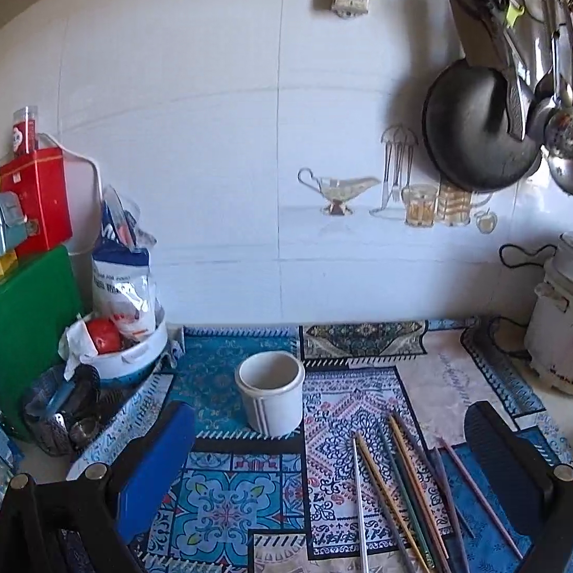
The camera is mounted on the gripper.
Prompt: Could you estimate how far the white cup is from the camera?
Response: Roughly 39.5 centimeters from the viewpoint.

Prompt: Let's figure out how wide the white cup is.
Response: Probably around 8.0 centimeters.

